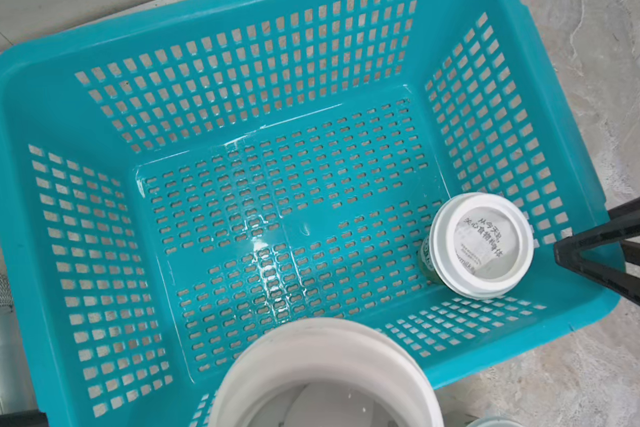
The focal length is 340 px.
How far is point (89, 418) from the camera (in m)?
0.19
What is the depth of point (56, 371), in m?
0.18
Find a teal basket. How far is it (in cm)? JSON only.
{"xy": [234, 145], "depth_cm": 31.2}
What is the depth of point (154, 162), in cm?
30.3
